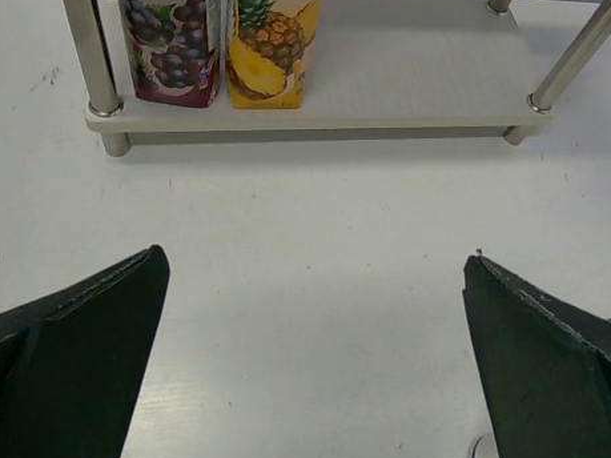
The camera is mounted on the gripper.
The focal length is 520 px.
Q: I'd like the distance from the camera to the spot at pixel column 605, row 112. [cm] A rough figure will do.
A: ~68 cm.
Q: What distance separates the cartons near column 164, row 0 from the camera (cm)? A rough figure will do. Answer "NOT_FOUND" if you can't see it.
A: ~38 cm.
